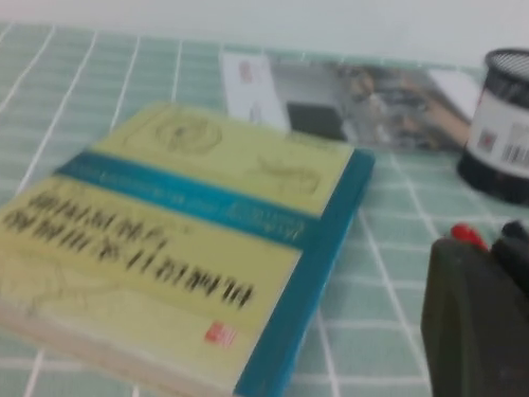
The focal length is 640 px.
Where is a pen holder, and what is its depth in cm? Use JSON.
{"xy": [523, 127], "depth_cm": 44.2}
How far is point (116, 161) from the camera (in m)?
0.423
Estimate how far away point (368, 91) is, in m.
0.663
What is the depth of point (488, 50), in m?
0.781
